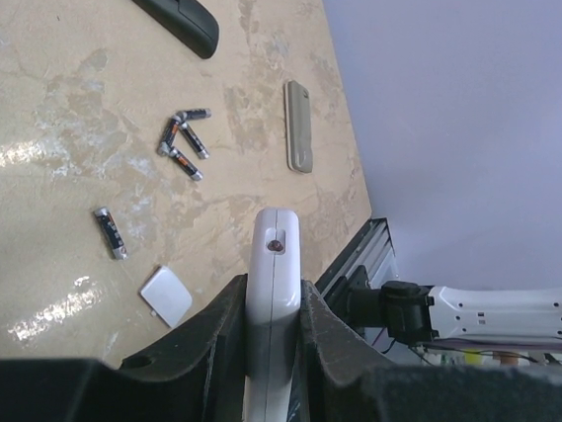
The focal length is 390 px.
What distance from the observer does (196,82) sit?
409 millimetres

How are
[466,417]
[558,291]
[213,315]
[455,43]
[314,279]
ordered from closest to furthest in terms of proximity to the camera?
[466,417] → [213,315] → [558,291] → [314,279] → [455,43]

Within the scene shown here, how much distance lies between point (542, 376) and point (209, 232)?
1.254ft

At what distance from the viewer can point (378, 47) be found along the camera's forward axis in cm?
74.8

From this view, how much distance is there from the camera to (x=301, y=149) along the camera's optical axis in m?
0.56

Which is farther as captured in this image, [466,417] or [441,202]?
[441,202]

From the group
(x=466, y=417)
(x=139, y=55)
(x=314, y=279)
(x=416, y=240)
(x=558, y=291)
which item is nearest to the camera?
(x=466, y=417)

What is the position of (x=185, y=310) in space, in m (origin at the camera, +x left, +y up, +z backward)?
(0.088, -0.092, -0.355)

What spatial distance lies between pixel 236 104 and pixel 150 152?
0.496ft

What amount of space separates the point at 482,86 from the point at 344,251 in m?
0.39

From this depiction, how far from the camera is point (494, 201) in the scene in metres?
0.74

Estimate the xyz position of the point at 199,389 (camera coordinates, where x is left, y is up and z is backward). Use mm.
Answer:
(14, -31, -66)

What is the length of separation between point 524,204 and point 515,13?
33.5 centimetres

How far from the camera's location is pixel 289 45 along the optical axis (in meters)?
0.59

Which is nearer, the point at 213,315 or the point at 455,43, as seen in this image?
the point at 213,315

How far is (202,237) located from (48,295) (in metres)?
0.15

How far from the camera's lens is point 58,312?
0.27 meters

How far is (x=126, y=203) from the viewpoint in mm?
323

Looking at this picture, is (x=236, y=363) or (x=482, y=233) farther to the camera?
(x=482, y=233)

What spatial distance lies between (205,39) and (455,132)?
0.53 m

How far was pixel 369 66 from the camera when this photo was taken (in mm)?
767

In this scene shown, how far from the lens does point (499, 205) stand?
735 mm

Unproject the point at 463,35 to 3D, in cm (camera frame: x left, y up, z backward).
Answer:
(-32.4, 31.2, -67.1)
